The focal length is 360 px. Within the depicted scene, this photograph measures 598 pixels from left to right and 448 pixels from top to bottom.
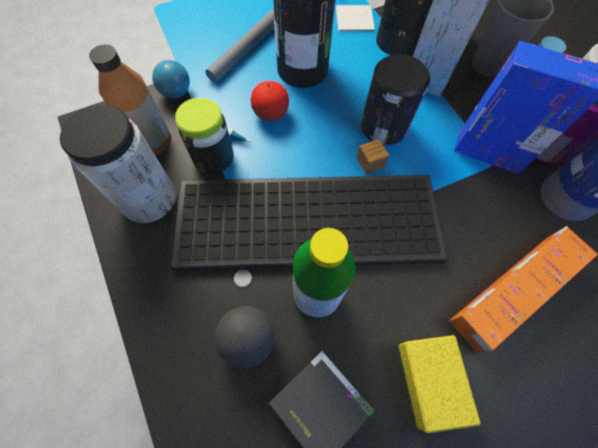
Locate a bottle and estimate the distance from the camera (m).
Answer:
[129,96], 0.437 m

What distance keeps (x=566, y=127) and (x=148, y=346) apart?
0.573 m

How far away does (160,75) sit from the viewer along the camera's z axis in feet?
1.757

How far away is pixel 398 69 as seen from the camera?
0.466 meters

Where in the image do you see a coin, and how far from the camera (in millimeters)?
[242, 278], 461 millimeters

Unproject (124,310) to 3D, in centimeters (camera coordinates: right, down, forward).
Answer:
(-21.8, 10.9, 44.5)

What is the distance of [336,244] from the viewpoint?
0.289m

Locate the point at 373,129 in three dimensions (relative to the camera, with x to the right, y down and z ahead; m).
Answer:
(0.110, -0.139, 0.526)

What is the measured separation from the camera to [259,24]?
2.036 feet

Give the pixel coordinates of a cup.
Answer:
(508, 31)

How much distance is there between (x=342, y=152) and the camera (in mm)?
544

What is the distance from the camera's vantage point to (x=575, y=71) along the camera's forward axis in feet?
1.286

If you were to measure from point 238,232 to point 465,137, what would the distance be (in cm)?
34.9

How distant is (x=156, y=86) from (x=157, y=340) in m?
0.374

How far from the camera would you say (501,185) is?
52.4 centimetres

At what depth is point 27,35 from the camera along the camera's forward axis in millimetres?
1512

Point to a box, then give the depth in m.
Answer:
(321, 406), 0.379 m

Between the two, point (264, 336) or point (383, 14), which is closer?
point (264, 336)

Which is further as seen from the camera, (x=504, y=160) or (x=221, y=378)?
(x=504, y=160)

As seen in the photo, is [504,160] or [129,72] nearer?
[129,72]

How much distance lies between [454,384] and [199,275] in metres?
0.323
